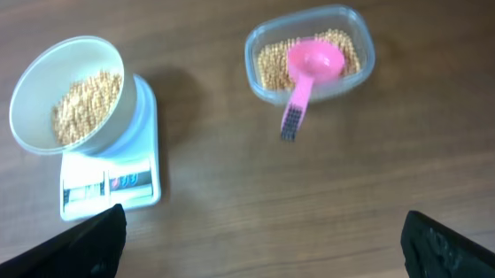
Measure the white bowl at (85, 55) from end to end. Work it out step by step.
Physical span ≈ 16.9 cm
Edge pixels: (12, 95), (135, 95)
Span in pixels = 135 − 12 = 123 px
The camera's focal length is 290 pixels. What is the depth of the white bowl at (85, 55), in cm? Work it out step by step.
Distance from the camera = focal length × physical span / span in pixels = 290 × 16.9 / 123 = 39.8 cm
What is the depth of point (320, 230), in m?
0.357
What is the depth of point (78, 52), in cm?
41.9
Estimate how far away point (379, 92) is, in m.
0.407
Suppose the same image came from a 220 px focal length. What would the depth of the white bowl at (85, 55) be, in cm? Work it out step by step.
Distance from the camera = focal length × physical span / span in pixels = 220 × 16.9 / 123 = 30.2 cm
